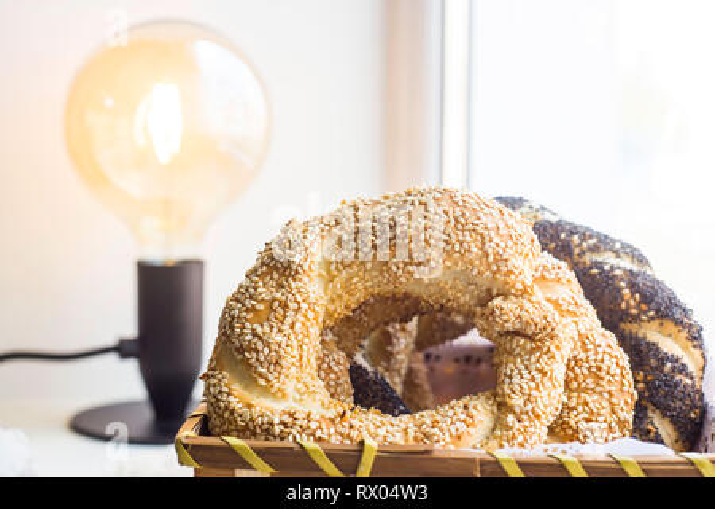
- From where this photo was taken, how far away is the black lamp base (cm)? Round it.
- 67 cm
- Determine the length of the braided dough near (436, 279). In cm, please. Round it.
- 15 cm
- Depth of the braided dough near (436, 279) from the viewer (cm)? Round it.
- 44 cm
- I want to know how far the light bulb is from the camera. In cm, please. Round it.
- 64 cm
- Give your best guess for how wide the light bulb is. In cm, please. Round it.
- 13 cm
